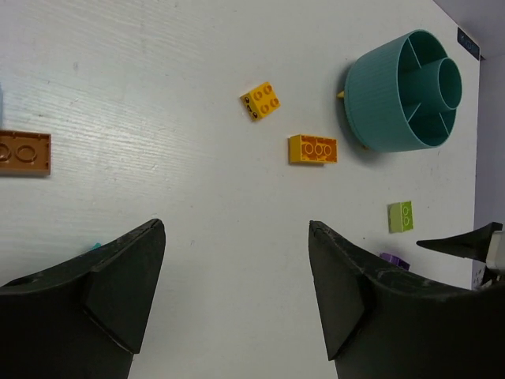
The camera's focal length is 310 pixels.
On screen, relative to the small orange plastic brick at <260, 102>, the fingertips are lower.
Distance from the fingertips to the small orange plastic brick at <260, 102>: 22.6 cm.
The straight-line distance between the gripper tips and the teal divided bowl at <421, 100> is 34.1 cm.
